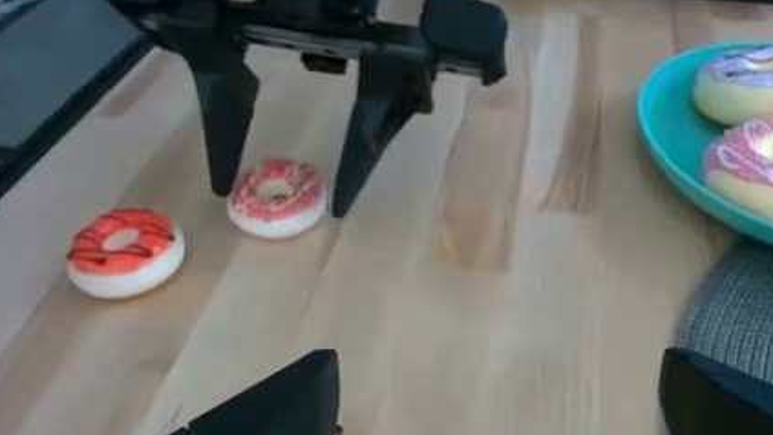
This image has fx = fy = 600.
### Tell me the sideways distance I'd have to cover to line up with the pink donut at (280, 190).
It's 10.0 cm to the left.

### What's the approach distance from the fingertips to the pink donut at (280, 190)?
It's 20.1 cm.

